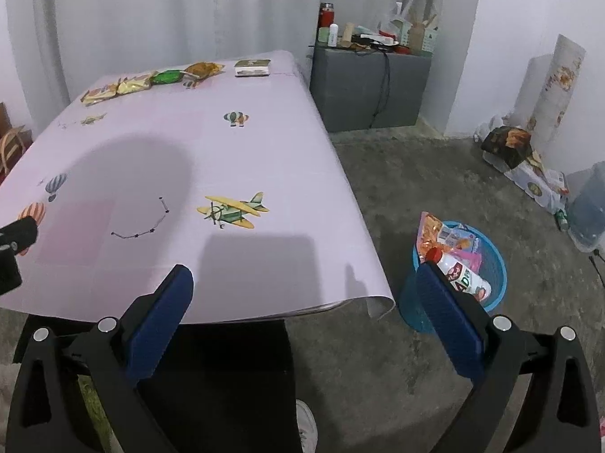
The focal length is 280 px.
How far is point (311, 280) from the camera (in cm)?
20.9
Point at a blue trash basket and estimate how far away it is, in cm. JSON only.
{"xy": [493, 271], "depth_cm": 53.1}
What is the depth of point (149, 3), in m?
0.798
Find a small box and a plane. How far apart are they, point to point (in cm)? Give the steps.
Small box: at (244, 67), depth ≈ 53.4 cm
Plane: at (229, 211), depth ≈ 26.1 cm
Difference in the image plane ≈ 28.6 cm
Depth difference = 53.4 − 26.1 = 27.3 cm
Straight-line distance = √(difference in the image plane² + depth difference²) = √(28.6² + 27.3²) = 39.5 cm
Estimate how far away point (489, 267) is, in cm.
54.9
